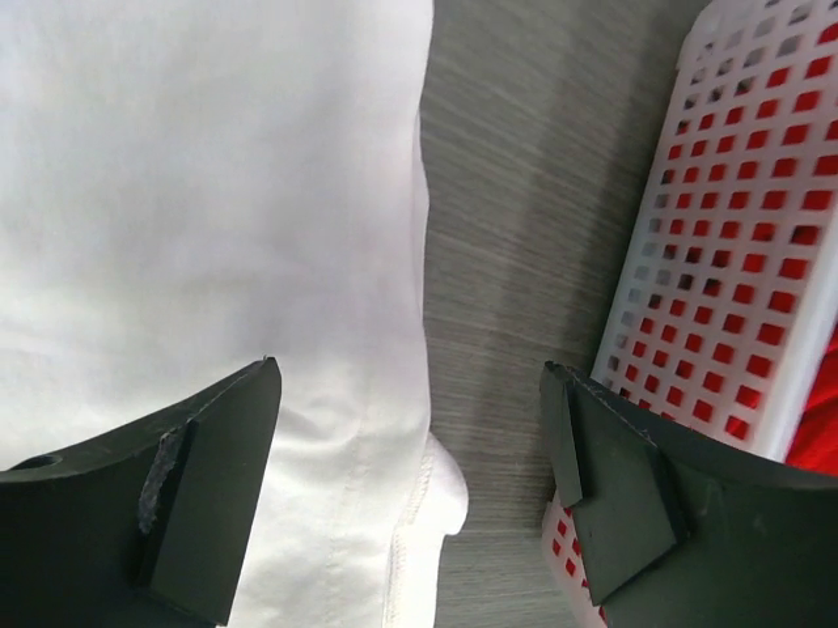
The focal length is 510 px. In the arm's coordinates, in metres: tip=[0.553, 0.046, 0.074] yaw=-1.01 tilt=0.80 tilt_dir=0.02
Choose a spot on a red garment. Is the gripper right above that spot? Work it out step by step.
Red garment: at (813, 452)
Where the gripper would land: (351, 336)
Offset right in the image ≈ 0.115 m
Offset up in the image ≈ -0.027 m
Image right, in the arm's axes = (cos(yaw), sin(yaw)) = (cos(-1.01), sin(-1.01)) = (0.532, -0.847)
Image up, in the arm's axes = (-sin(yaw), cos(yaw)) = (0.847, 0.532)
Move = offset right * image right + offset up * image up = 0.115 * (0.532, -0.847) + (-0.027) * (0.847, 0.532) = (0.038, -0.112) m
Goal = tip + move = (0.553, 0.046) + (0.038, -0.112) = (0.591, -0.066) m
Distance to move = sqrt(0.038^2 + (-0.112)^2) = 0.118 m
Lined up (within 0.02 m)? 0.118 >= 0.02, so no
